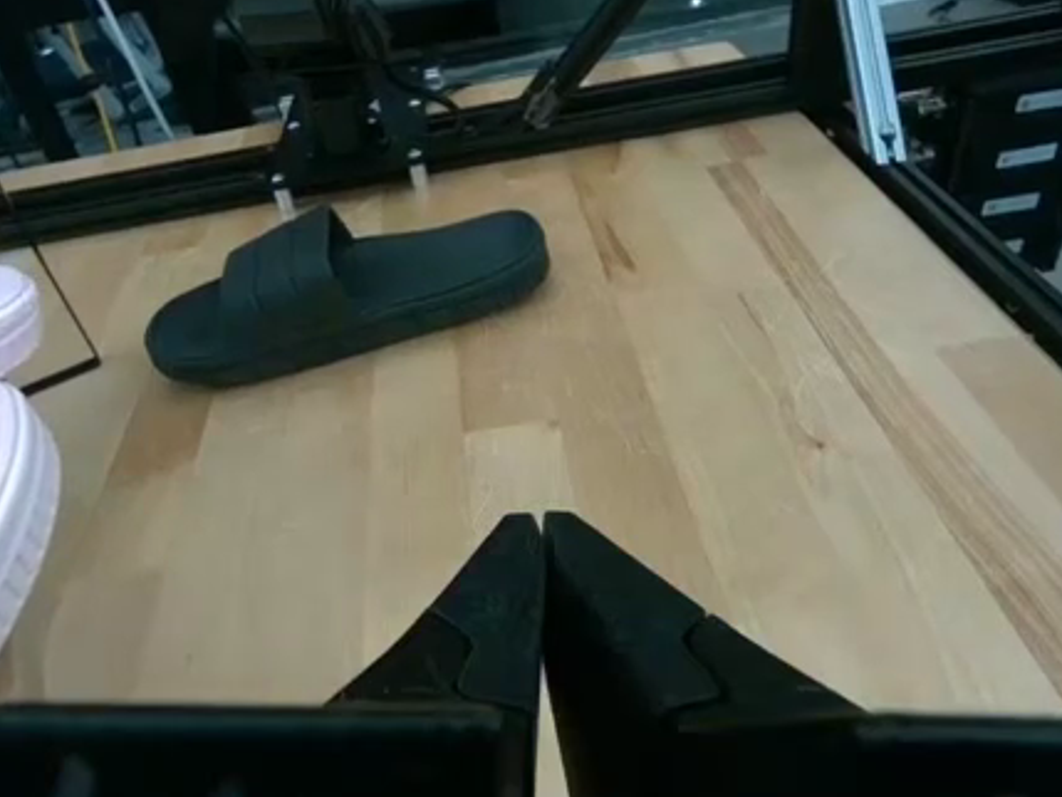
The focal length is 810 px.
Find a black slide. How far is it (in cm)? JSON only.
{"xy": [350, 288], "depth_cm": 45.2}
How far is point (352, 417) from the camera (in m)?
0.42
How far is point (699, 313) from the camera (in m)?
0.45
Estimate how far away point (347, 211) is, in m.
0.61
